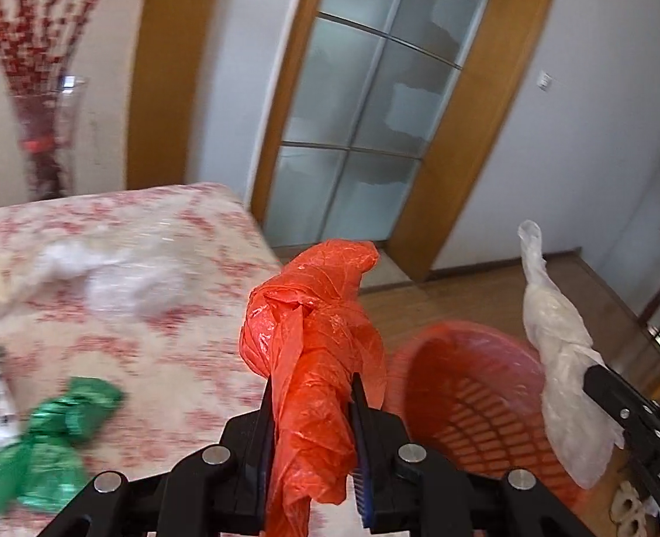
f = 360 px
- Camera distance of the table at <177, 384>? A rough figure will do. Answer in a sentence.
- From the lens, the table at <177, 384> is about 0.24 m away.
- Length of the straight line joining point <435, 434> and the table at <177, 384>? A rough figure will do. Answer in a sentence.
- Measured point to point, point <435, 434> and the table at <177, 384> are 0.43 m apart.
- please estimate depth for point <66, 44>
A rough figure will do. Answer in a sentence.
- Relative to the camera, point <66, 44> sits at a depth of 0.33 m.
